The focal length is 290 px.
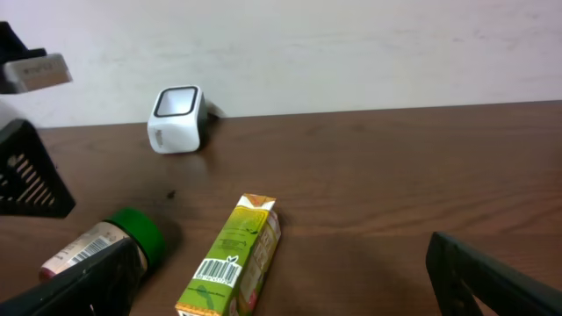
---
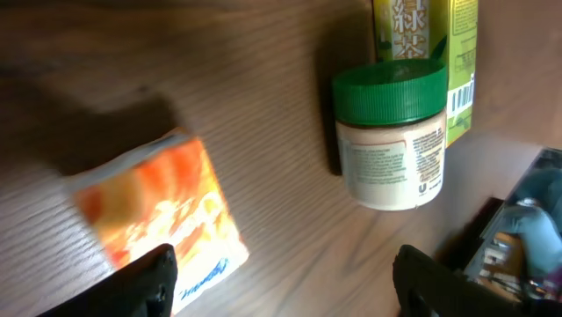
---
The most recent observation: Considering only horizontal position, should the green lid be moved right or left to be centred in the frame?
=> Left
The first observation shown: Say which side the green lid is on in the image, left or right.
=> Left
